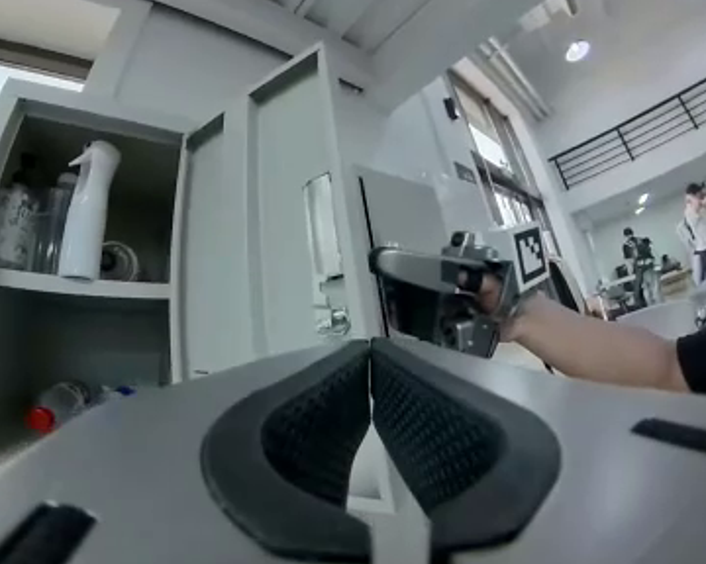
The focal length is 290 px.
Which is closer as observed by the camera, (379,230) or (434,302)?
(434,302)

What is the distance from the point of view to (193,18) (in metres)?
0.828

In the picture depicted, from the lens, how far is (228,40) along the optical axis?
935 millimetres

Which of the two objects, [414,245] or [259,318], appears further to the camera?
[414,245]

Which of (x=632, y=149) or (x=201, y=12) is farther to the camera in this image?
(x=632, y=149)

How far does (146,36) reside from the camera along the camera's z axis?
0.706 meters

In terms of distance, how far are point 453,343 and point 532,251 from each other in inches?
4.83

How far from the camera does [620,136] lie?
4.070m

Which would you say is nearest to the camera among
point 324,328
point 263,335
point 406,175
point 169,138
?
point 324,328

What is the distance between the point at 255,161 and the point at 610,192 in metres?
6.919

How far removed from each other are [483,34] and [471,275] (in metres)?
1.429

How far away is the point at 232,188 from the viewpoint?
0.296m

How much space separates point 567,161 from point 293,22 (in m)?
6.435

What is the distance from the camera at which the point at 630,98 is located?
3.547 m

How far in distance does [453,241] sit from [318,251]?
161 mm

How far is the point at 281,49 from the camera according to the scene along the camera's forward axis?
1060 millimetres

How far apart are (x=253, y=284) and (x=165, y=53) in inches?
43.40

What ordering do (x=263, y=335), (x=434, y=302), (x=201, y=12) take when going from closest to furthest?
(x=263, y=335)
(x=434, y=302)
(x=201, y=12)

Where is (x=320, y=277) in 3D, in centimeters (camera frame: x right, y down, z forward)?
(-2.6, -0.4, 24.2)

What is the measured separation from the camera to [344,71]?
1260 mm

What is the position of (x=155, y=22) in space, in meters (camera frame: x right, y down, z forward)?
(-0.786, -0.921, 0.725)

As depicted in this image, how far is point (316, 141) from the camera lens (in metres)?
0.249

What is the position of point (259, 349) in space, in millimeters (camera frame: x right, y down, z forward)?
(-82, 62, 266)
